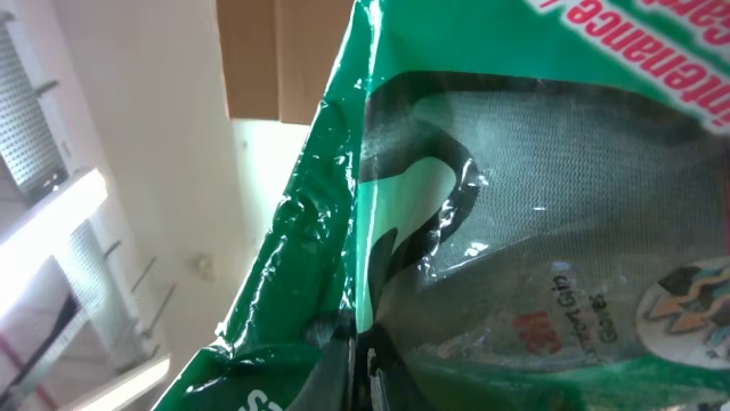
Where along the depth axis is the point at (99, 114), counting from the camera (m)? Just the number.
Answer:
2.52
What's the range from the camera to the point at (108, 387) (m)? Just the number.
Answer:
3.31
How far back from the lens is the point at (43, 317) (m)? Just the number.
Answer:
2.64
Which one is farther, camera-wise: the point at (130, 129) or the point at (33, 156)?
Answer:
point at (130, 129)
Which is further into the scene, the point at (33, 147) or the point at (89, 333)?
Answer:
point at (89, 333)
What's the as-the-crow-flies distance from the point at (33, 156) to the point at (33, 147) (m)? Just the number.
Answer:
0.05
